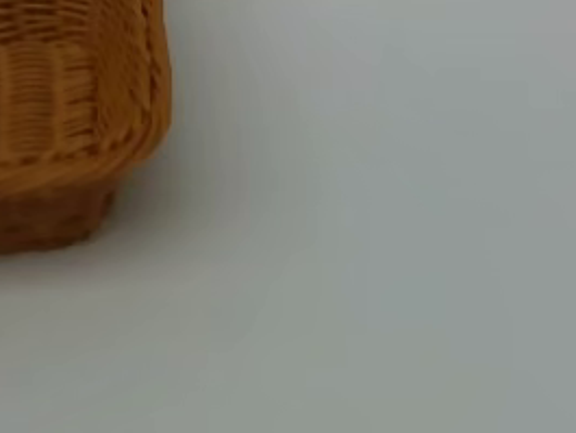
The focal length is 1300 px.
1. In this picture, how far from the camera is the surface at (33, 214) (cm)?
Roughly 49.1cm.
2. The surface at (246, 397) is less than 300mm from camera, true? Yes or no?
no
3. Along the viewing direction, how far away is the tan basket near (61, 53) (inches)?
Around 23.3in.
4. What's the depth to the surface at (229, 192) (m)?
Looks like 0.541m.
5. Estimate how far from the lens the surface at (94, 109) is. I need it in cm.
Maybe 56.1cm.
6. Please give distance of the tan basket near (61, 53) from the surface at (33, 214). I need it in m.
Roughly 0.124m.
